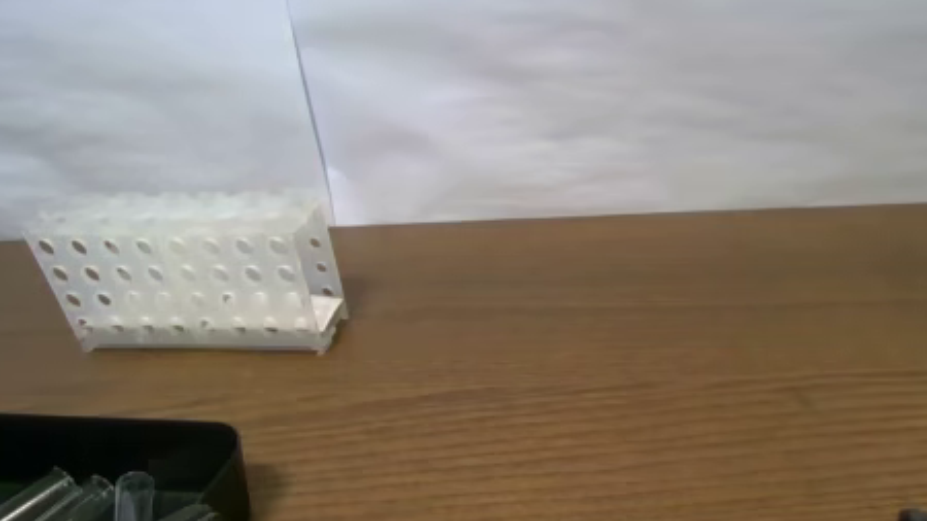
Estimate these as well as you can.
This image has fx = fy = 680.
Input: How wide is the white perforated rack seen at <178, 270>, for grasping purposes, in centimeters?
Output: Roughly 10.5 cm.
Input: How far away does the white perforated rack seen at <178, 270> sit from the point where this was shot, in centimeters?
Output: That's 45.0 cm.
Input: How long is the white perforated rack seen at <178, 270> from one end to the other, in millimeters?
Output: Roughly 194 mm at its longest.
